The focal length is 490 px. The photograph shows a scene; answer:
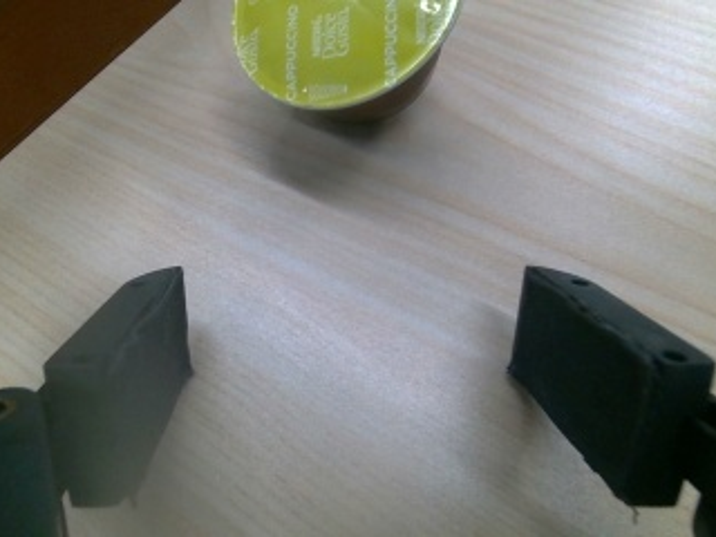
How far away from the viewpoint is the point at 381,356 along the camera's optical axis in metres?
0.11

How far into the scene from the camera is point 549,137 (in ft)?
0.45

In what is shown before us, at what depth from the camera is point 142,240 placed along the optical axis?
0.378 feet

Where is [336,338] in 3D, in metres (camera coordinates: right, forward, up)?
(-0.005, 0.109, -0.016)

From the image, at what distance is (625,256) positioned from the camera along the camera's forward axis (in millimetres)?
124

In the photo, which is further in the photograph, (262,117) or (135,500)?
(262,117)

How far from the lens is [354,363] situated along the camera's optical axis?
107mm

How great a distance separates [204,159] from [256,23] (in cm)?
3.9

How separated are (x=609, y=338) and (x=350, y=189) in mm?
73

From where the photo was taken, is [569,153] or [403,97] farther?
[569,153]

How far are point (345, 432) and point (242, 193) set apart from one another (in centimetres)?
6.4

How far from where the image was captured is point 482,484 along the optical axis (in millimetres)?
100

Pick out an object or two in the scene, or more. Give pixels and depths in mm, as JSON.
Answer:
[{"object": "round yellow-green capsule", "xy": [341, 50], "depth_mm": 100}]

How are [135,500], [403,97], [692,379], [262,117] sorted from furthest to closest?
[262,117]
[403,97]
[135,500]
[692,379]

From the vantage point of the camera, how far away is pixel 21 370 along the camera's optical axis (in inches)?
3.93

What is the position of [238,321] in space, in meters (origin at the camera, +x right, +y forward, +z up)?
(-0.027, 0.109, -0.012)

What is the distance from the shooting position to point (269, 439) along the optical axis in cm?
9.9
